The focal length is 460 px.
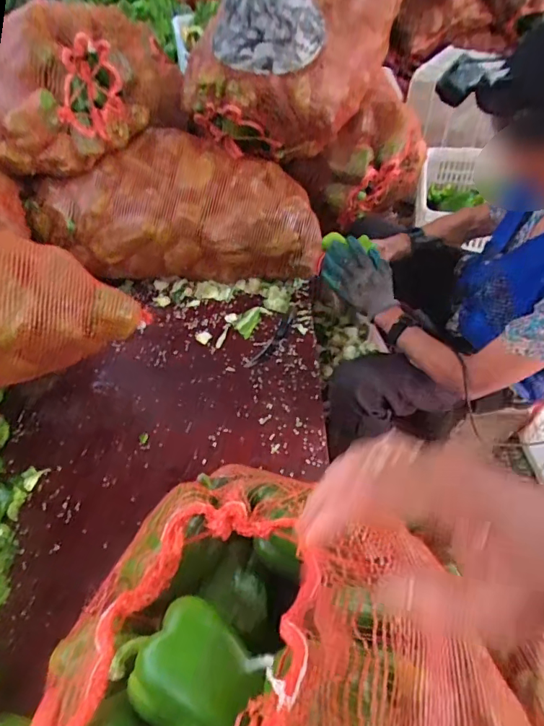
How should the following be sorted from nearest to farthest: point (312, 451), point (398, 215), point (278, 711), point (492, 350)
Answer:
point (278, 711) < point (492, 350) < point (312, 451) < point (398, 215)

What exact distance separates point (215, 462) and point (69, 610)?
0.36m

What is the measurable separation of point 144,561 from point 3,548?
0.60 metres

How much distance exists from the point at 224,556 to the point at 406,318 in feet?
2.14

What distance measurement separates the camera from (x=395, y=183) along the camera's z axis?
1335mm

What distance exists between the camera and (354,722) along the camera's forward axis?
0.921ft

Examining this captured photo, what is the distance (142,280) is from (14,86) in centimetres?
51.5

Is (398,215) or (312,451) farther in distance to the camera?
(398,215)

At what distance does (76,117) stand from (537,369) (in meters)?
1.08

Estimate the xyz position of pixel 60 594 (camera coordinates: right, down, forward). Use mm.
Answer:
(-379, 414, 832)

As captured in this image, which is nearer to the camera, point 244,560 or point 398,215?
point 244,560

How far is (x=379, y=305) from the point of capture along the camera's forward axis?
3.218ft

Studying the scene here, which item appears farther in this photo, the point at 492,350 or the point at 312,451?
the point at 312,451

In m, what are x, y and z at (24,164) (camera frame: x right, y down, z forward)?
(-0.551, -0.442, 1.035)

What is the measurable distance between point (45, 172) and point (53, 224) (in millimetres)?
115

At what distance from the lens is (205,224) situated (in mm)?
1149

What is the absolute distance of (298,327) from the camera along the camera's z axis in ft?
3.78

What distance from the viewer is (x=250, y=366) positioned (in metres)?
1.10

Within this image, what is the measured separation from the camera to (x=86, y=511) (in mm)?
904

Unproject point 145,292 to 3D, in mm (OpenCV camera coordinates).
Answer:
(-344, -191, 1260)

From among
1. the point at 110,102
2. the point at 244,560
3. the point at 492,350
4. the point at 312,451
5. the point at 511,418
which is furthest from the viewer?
the point at 511,418

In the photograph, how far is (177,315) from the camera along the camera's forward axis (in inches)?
47.65

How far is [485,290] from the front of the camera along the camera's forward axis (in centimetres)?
91.4
